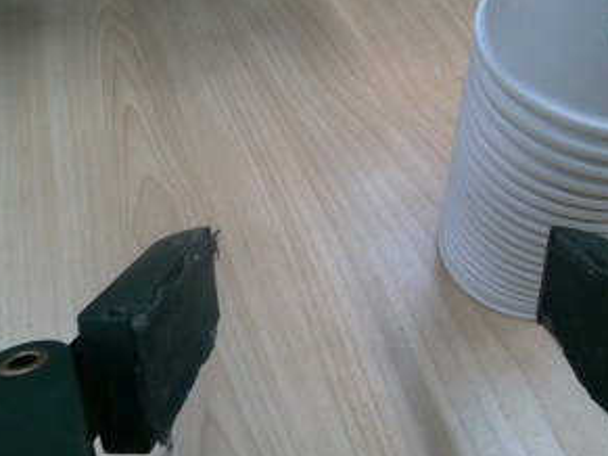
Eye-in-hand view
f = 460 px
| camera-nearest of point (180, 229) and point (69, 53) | point (180, 229) |
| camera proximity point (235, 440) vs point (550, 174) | point (550, 174) |
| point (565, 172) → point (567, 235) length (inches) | 1.1 |
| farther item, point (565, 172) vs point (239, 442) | point (239, 442) |
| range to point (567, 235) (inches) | 3.3 |
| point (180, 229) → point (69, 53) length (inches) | 7.0 |
